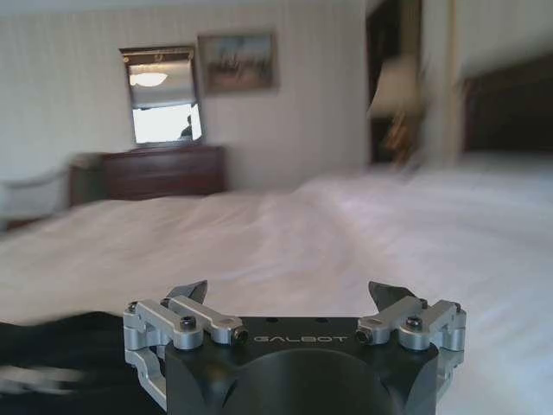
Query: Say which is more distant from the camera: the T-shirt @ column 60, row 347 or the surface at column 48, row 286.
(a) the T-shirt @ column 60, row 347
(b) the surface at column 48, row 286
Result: b
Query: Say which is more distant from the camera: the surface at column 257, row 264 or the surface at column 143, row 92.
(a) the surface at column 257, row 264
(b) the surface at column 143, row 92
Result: b
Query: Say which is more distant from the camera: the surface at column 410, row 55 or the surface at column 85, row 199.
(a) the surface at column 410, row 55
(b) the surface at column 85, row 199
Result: b
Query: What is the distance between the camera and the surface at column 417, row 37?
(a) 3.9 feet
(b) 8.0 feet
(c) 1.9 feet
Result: b
